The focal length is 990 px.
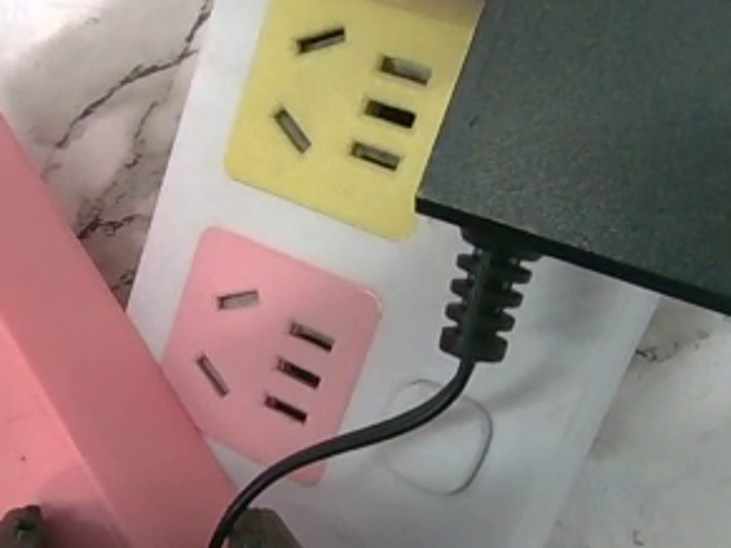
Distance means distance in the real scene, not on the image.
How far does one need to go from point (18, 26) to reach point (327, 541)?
0.126 m

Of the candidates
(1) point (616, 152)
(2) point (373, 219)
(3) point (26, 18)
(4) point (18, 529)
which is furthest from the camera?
(3) point (26, 18)

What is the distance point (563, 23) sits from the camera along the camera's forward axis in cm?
9.9

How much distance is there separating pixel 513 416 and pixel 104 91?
10.8 cm

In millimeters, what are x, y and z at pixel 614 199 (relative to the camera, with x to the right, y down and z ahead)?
(22, -6, 97)

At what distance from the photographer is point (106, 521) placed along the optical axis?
5.25 inches

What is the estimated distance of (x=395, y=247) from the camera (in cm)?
14.7

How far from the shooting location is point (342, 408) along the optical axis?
0.151 meters

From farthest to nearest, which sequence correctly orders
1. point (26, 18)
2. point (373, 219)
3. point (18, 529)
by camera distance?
point (26, 18)
point (373, 219)
point (18, 529)

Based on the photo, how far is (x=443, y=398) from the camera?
0.449ft

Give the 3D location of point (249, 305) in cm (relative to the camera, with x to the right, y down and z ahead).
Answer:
(-1.8, 0.5, 15.6)

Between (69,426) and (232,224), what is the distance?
0.042 meters

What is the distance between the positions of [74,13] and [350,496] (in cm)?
11.4

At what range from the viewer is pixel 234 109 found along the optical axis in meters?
0.156

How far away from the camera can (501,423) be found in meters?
0.145

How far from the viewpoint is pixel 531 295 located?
0.465 ft

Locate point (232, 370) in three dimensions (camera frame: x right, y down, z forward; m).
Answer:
(-0.022, 0.016, 0.158)

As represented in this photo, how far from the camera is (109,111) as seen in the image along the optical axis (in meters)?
0.198

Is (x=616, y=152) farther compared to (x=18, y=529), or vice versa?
(x=18, y=529)

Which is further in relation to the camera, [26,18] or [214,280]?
[26,18]

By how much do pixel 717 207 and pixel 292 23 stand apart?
7.7 centimetres
